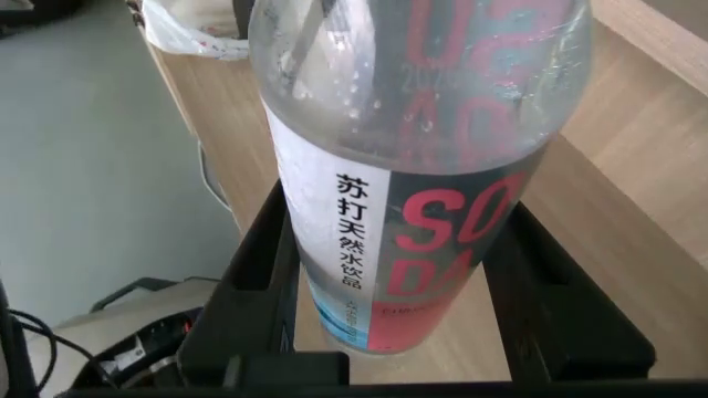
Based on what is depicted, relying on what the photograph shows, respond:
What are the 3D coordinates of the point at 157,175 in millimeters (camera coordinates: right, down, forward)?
(-713, -77, 1301)

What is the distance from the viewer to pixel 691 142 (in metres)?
0.397

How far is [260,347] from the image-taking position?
0.067 m

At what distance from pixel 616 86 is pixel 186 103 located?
0.578 m

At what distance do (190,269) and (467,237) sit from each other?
3.945 feet

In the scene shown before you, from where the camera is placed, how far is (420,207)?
0.062 m

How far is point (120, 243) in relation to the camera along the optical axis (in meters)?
1.154

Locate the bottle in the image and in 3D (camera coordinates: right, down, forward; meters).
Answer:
(420, 155), at (0.010, -0.006, 0.055)

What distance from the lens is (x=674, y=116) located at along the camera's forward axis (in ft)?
1.320

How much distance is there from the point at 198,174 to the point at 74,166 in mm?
440

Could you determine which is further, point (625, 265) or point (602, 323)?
point (625, 265)

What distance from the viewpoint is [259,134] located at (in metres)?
0.516

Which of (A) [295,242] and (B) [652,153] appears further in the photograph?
(B) [652,153]

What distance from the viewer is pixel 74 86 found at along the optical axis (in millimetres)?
1428

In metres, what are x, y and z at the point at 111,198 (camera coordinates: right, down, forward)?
(-0.840, 0.007, 1.236)

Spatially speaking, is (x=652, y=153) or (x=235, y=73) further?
(x=235, y=73)

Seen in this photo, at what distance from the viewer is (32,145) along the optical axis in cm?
128.4

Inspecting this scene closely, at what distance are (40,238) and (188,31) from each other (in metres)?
1.056
